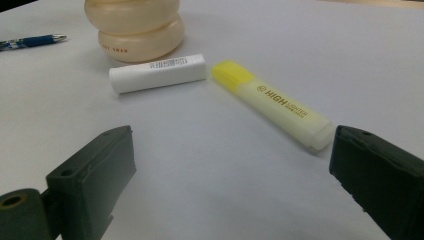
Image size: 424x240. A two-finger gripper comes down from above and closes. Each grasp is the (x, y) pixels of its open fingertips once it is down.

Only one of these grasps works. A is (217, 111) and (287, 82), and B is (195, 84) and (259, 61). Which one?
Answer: A

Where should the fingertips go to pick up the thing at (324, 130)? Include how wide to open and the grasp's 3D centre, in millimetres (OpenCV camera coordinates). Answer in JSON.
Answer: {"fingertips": [[234, 114], [285, 87]], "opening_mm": 56, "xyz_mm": [41, -16, 181]}

